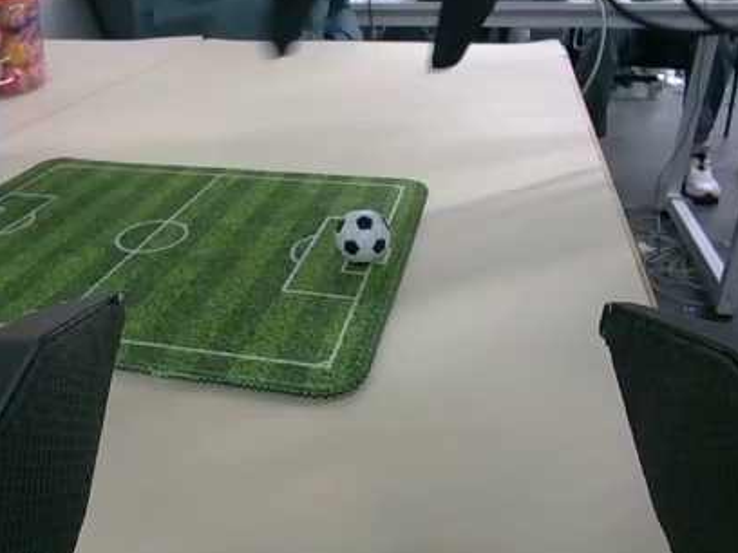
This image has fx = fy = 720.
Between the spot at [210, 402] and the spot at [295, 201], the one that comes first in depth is the spot at [210, 402].
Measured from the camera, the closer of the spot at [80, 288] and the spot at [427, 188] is the spot at [80, 288].
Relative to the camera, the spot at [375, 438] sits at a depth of 200 millimetres.
